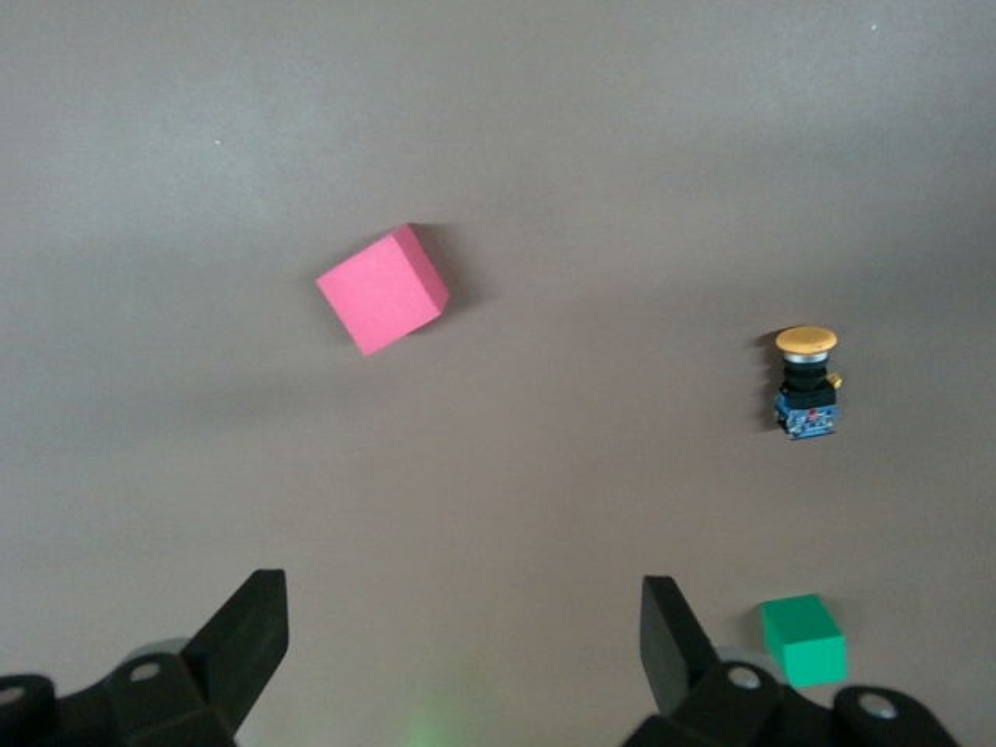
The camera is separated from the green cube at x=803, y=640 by 48.6 cm.
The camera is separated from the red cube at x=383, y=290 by 38.3 cm.
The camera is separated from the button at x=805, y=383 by 43.1 cm.
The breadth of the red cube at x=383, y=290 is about 7.3 cm.
